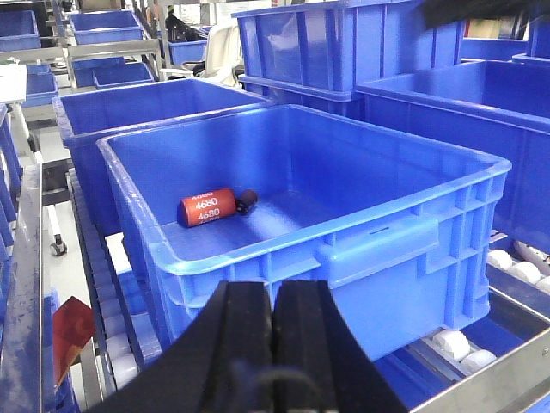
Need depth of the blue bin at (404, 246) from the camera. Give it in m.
The depth is 0.334 m.
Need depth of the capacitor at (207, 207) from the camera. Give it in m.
The depth is 0.654 m.
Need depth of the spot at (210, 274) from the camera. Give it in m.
The depth is 0.279 m.
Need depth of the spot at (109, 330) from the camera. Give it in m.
The depth is 0.478 m.
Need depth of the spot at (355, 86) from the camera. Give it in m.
The depth is 0.757 m.
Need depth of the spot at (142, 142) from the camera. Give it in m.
The depth is 0.640 m.
